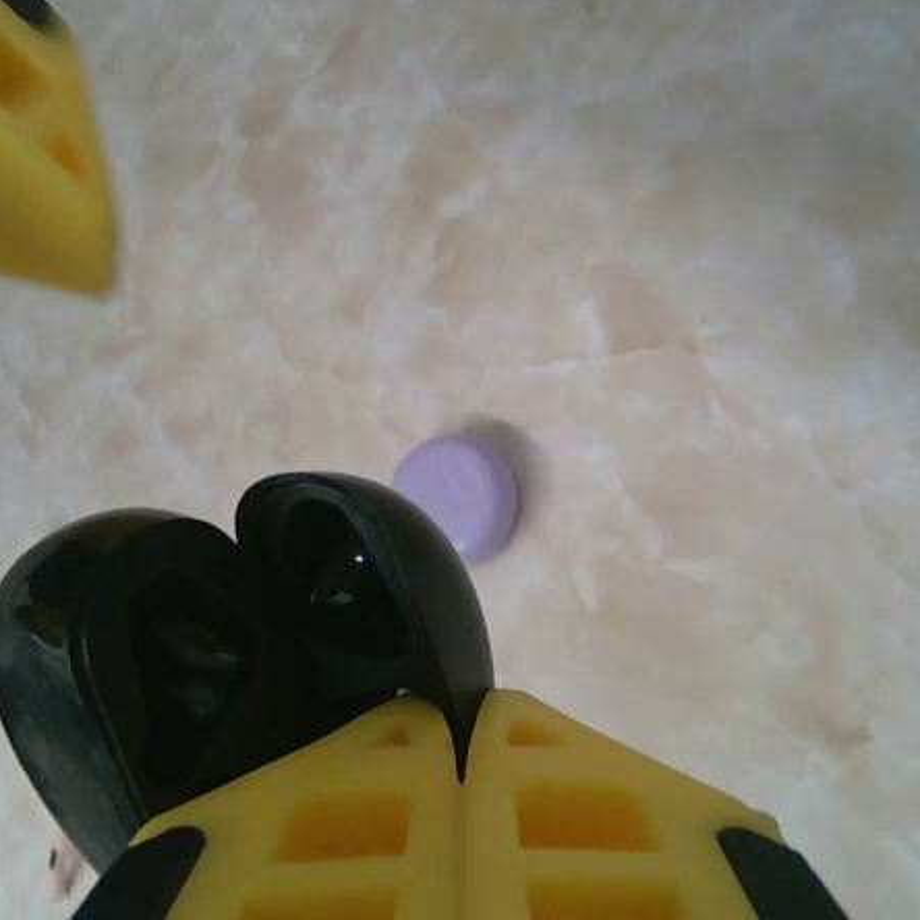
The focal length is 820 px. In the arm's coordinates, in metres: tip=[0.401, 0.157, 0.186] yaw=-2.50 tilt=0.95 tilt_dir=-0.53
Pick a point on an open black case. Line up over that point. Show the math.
Open black case: at (212, 651)
Going straight down, the gripper lands at: (745, 760)
Gap right in the image: about -0.015 m
Gap up in the image: about 0.008 m
Image right, in the arm's axes = (cos(yaw), sin(yaw)) = (cos(-2.50), sin(-2.50)) = (-0.801, -0.598)
Image up, in the arm's axes = (-sin(yaw), cos(yaw)) = (0.598, -0.801)
Move = gap right * image right + gap up * image up = -0.015 * (-0.801, -0.598) + 0.008 * (0.598, -0.801) = (0.017, 0.003) m
Target = tip + move = (0.401, 0.157) + (0.017, 0.003) = (0.418, 0.160) m
Distance to move = sqrt(0.017^2 + 0.003^2) = 0.017 m
Lined up before the move (within 0.02 m)? 0.017 < 0.02, so yes
